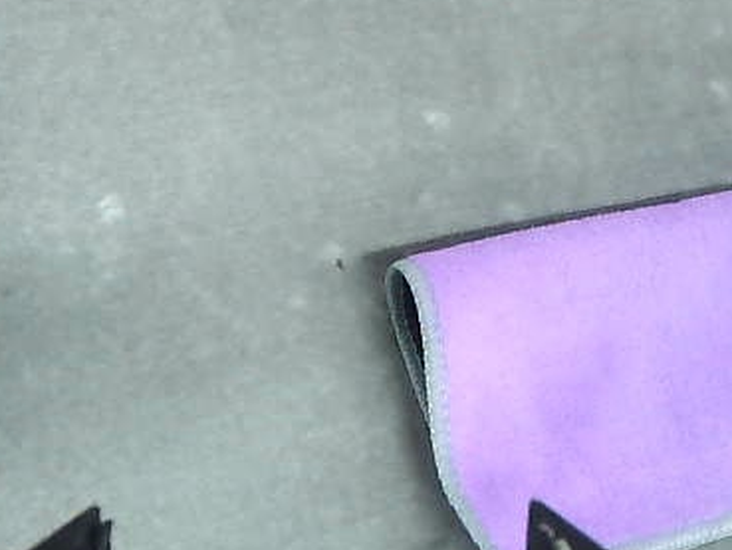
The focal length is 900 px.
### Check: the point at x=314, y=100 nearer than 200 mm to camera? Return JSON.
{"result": false}

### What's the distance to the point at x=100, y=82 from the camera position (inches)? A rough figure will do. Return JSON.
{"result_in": 12}

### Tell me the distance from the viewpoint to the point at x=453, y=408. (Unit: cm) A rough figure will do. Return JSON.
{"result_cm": 30}

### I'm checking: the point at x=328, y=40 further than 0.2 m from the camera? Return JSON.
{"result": true}

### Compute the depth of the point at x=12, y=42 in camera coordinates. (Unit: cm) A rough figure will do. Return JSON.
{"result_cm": 31}

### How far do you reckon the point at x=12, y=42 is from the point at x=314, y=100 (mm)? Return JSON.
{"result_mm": 106}

